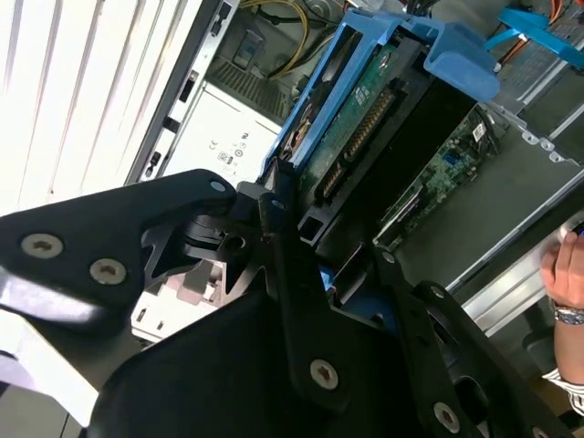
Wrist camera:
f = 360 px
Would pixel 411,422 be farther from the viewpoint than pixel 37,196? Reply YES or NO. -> NO
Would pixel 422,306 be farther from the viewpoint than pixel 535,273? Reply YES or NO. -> NO
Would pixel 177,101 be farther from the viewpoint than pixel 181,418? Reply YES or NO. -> YES
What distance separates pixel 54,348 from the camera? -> Pixel 54,348 sits about 6.1 cm away.
